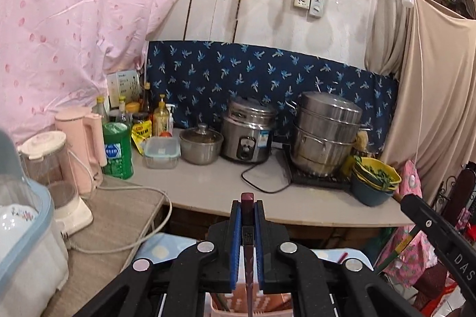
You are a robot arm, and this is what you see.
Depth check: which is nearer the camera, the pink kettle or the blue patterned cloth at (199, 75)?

pink kettle

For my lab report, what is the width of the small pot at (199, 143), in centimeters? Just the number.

17.7

